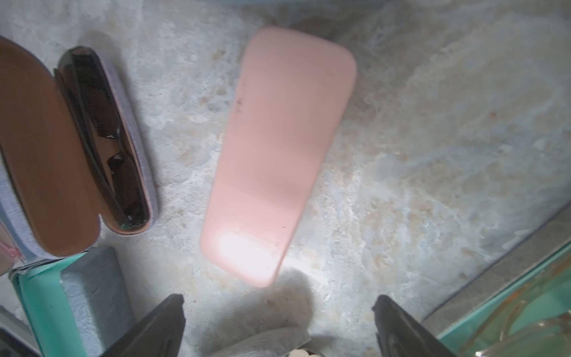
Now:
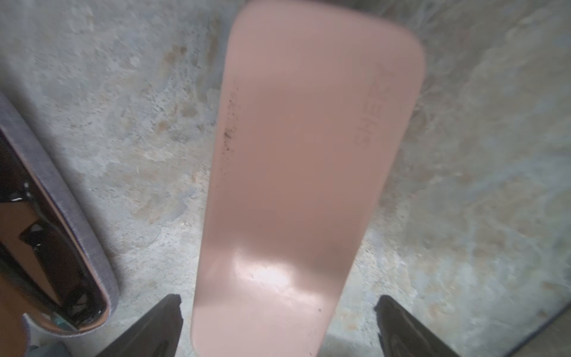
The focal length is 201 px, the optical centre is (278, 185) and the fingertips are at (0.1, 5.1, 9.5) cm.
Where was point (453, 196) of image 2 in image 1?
[393, 169]
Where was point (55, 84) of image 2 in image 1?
[145, 67]
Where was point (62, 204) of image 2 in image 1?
[136, 143]
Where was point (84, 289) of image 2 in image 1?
[138, 204]
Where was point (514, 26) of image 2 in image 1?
[436, 53]
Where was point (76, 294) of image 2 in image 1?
[132, 207]
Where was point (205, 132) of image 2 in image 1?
[229, 106]
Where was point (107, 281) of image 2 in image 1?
[152, 201]
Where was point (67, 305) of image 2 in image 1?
[125, 214]
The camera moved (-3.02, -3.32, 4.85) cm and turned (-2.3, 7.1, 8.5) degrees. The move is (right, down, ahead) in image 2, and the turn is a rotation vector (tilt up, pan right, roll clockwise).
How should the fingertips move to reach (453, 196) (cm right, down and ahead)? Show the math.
Same point in image 1: (393, 169)
Lens distortion: small
Without the rotation = (393, 169) rotated by (2.3, -7.1, -8.5) degrees = (359, 148)
Shift in x = 359 − 453 = -94 px
Pixels from centre = 359 − 278 = 81 px
Depth = (focal length × move right − pixels from centre × move ahead) ÷ shift = (201 × (-3.02) − 81 × 4.85) ÷ (-94) = (-607.02 − 392.85) ÷ (-94) = -999.87 ÷ (-94) = 10.6 cm
Right of the camera = (x − centre x) × depth ÷ focal length = (453 − 278) × 10.6 ÷ 201 = 9.2 cm
Down from the camera = (y − centre y) × depth ÷ focal length = (196 − 185) × 10.6 ÷ 201 = 0.6 cm
Offset = (right, down, depth) − fingertips = (9.2, 0.6, 10.6) − (0.1, 5.1, 9.5) = (9.1, -4.5, 1.1) cm
If I closed now, would that point be between the fingertips? no
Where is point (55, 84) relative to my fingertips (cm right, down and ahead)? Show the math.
Same point in image 1: (145, 67)
Lens distortion: small, but non-square pixels can throw off triangulation
Estimated depth ≈ 11.7 cm
Right of the camera ≈ -13.0 cm
Down from the camera ≈ -5.6 cm
Offset = (right, down, depth) − fingertips = (-13.0, -5.6, 11.7) − (0.1, 5.1, 9.5) = (-13.1, -10.7, 2.2) cm
If I closed now, would that point be between the fingertips? no
